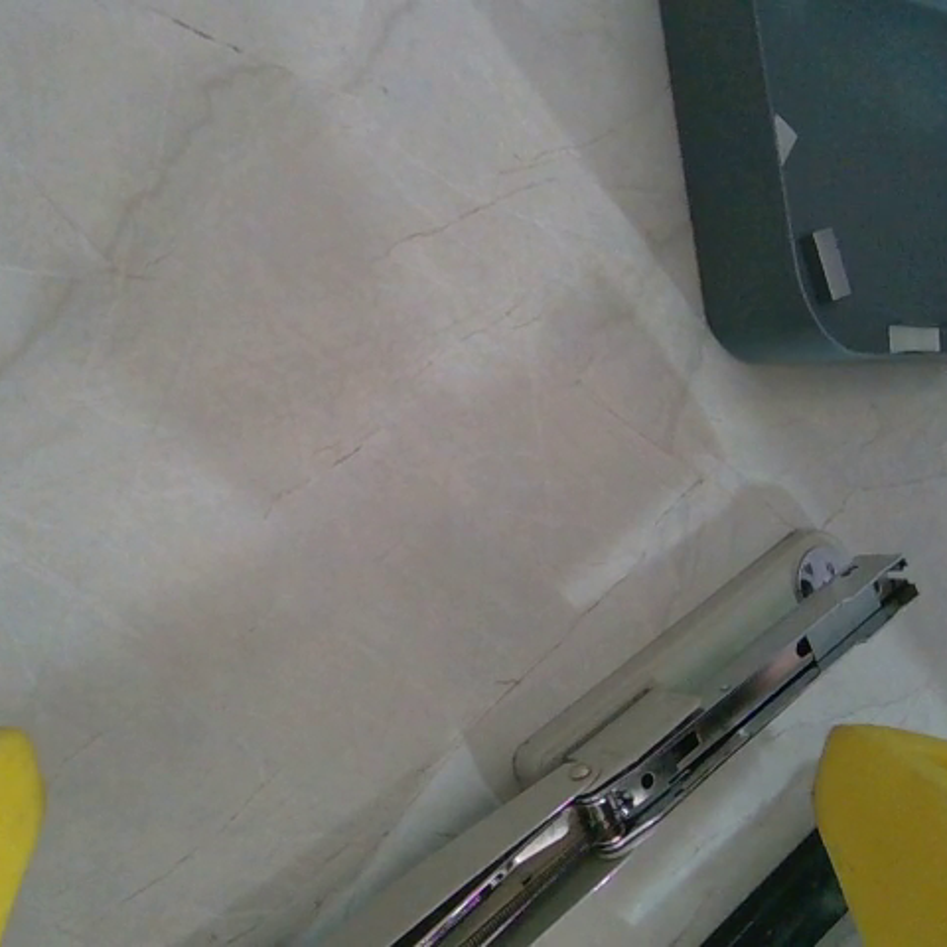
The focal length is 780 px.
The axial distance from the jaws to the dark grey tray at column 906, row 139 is 30 cm.
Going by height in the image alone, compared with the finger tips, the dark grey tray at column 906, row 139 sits higher.
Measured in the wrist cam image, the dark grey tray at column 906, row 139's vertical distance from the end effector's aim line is 6 cm up.
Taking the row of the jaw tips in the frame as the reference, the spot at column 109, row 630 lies above it.
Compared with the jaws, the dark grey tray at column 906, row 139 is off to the right.
